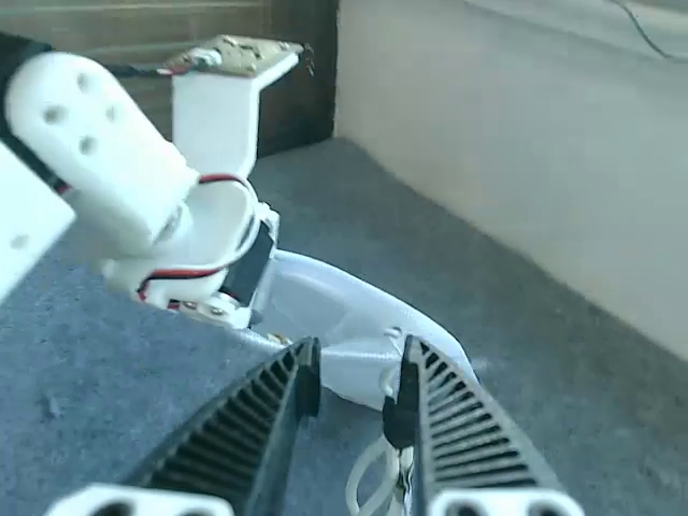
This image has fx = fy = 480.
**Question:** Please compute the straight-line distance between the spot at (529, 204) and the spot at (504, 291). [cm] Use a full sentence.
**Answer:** The distance from the spot at (529, 204) to the spot at (504, 291) is 9.7 cm.

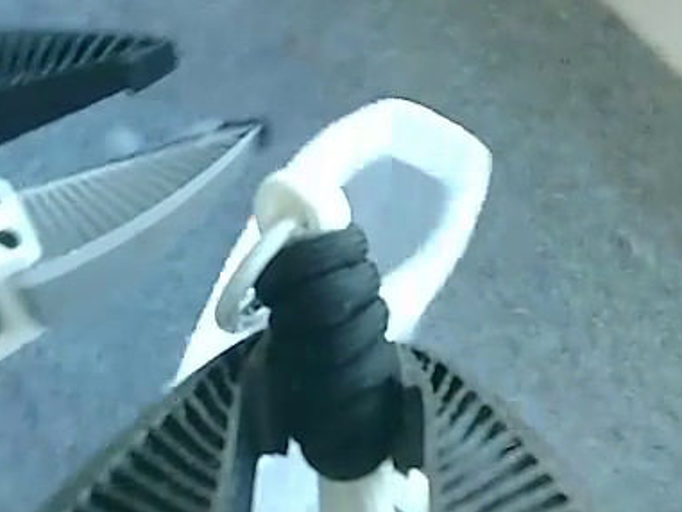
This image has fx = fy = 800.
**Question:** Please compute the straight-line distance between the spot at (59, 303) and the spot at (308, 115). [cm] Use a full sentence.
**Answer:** The distance from the spot at (59, 303) to the spot at (308, 115) is 28.2 cm.

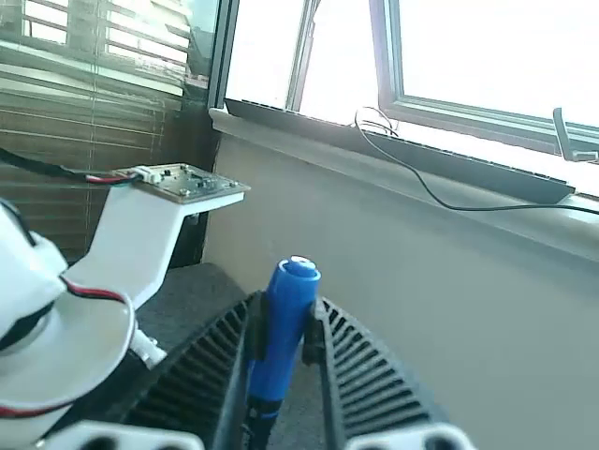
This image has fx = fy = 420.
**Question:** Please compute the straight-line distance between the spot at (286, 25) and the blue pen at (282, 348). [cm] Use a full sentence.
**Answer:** The distance from the spot at (286, 25) to the blue pen at (282, 348) is 67.1 cm.

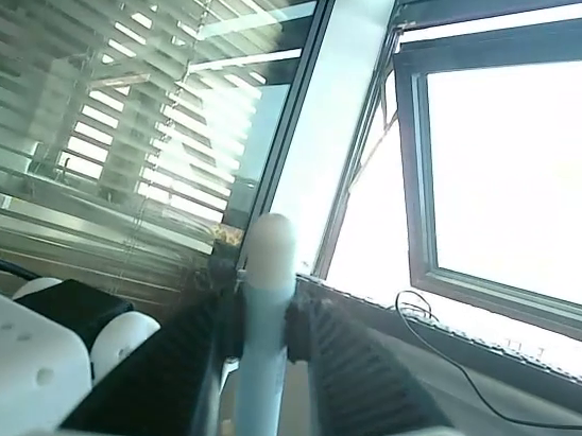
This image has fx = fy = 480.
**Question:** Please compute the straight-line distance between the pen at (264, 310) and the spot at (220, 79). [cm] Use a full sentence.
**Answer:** The distance from the pen at (264, 310) to the spot at (220, 79) is 62.2 cm.

